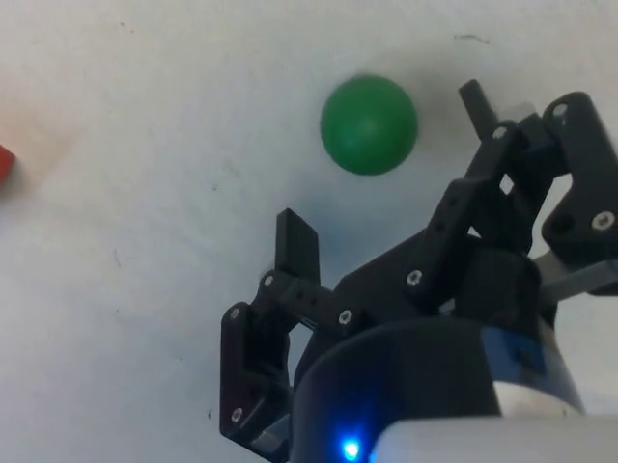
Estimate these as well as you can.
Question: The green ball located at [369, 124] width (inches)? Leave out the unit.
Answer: 1.7

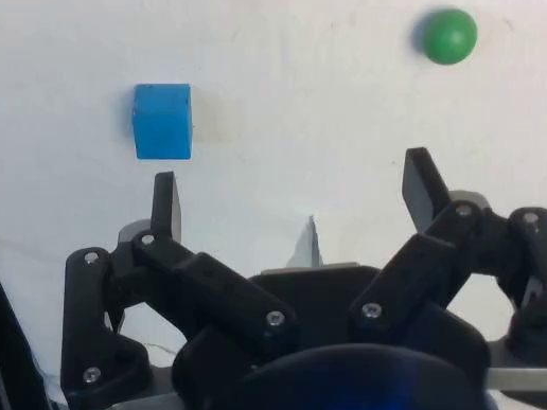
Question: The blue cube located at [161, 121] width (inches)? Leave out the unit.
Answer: 2.1

